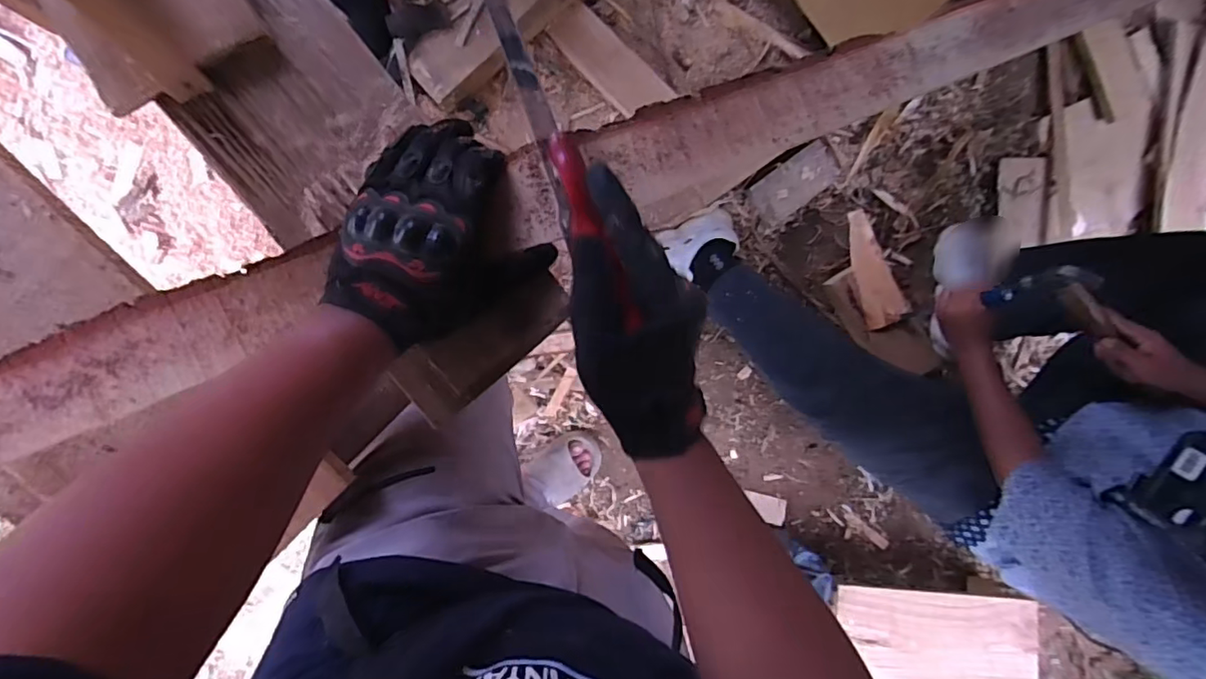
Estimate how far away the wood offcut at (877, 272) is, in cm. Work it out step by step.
Edges: (847, 214), (899, 321)
Physical span ~ 24.0 cm
Apparent span = sqrt((899 - 847)**2 + (321 - 214)**2) = 119 px
Focal length ~ 570 px
Depth = focal length * physical span / apparent span = 570 * 24.0 / 119 = 115.0 cm
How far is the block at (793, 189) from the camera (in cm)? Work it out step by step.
Edges: (755, 214), (834, 153)
Physical span ~ 20.0 cm
Apparent span = sqrt((834 - 755)**2 + (214 - 153)**2) = 100 px
Depth = focal length * physical span / apparent span = 570 * 20.0 / 100 = 114.0 cm
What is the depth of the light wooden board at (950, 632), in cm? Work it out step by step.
Edges: (843, 629), (1038, 629)
Physical span ~ 36.4 cm
Apparent span = 1038 - 843 = 195 px
Depth = focal length * physical span / apparent span = 570 * 36.4 / 195 = 106.4 cm
